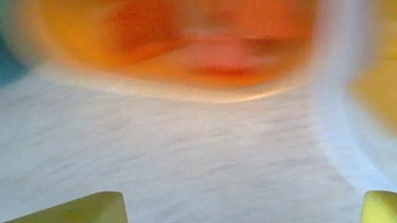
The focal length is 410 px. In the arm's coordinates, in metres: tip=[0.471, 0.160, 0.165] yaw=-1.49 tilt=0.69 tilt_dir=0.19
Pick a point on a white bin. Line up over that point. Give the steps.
White bin: at (372, 151)
Where the gripper would land: (265, 175)
Error right in the picture ≈ 0.061 m
Error up in the picture ≈ 0.014 m
Picture right, in the arm's axes = (cos(yaw), sin(yaw)) = (cos(-1.49), sin(-1.49)) = (0.081, -0.997)
Picture up, in the arm's axes = (-sin(yaw), cos(yaw)) = (0.997, 0.081)
Move = error right * picture right + error up * picture up = 0.061 * (0.081, -0.997) + 0.014 * (0.997, 0.081) = (0.019, -0.060) m
Goal = tip + move = (0.471, 0.160) + (0.019, -0.060) = (0.490, 0.100) m
Length of the move = sqrt(0.019^2 + (-0.060)^2) = 0.063 m
Already lined up (within 0.02 m)? 0.063 >= 0.02, so no
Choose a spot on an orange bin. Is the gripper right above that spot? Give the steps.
Orange bin: at (56, 44)
Where the gripper would land: (265, 175)
Error right in the picture ≈ -0.105 m
Error up in the picture ≈ 0.069 m
Picture right, in the arm's axes = (cos(yaw), sin(yaw)) = (cos(-1.49), sin(-1.49)) = (0.081, -0.997)
Picture up, in the arm's axes = (-sin(yaw), cos(yaw)) = (0.997, 0.081)
Move = error right * picture right + error up * picture up = -0.105 * (0.081, -0.997) + 0.069 * (0.997, 0.081) = (0.060, 0.110) m
Goal = tip + move = (0.471, 0.160) + (0.060, 0.110) = (0.531, 0.270) m
Length of the move = sqrt(0.060^2 + 0.110^2) = 0.125 m
Lined up (within 0.02 m)? 0.125 >= 0.02, so no
